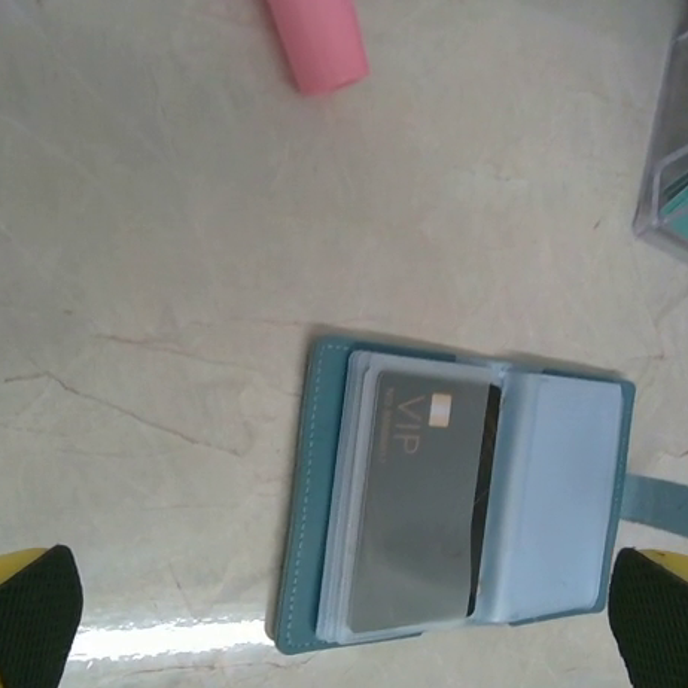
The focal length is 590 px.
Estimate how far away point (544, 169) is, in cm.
23.4
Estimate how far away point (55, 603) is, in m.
0.087
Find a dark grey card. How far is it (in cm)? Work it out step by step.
Location: (413, 557)
Endpoints: (411, 624), (436, 378)
Size in pixels = sqrt((436 - 411)^2 + (624 - 378)^2) = 247 px
Real size ≈ 8.6 cm
Depth = focal length * real size / size in pixels = 590 * 8.6 / 247 = 20.5 cm
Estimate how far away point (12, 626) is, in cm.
7.6
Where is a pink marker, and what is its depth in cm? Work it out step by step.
Location: (320, 33)
Endpoints: (284, 51), (358, 26)
Size in pixels = sqrt((358 - 284)^2 + (51 - 26)^2) = 78 px
Real size ≈ 2.2 cm
Depth = focal length * real size / size in pixels = 590 * 2.2 / 78 = 16.6 cm
